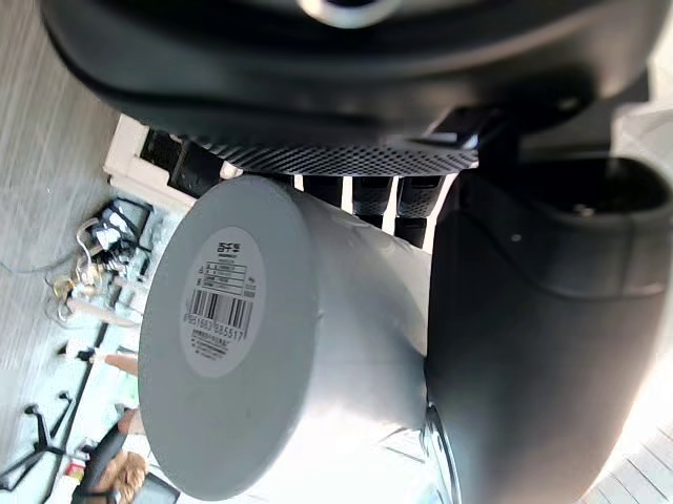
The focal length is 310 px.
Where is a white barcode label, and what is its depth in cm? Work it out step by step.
Pixel: (225, 289)
Opposite edges: (219, 374), (228, 228)
Span in pixels = √((228 - 219)² + (374 - 228)²) = 146 px
Real span ≈ 3.3 cm
Distance from the camera = focal length × real span / span in pixels = 310 × 3.3 / 146 = 7.0 cm
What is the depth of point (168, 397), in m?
0.072
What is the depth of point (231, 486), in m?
0.052
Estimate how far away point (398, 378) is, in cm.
6.3
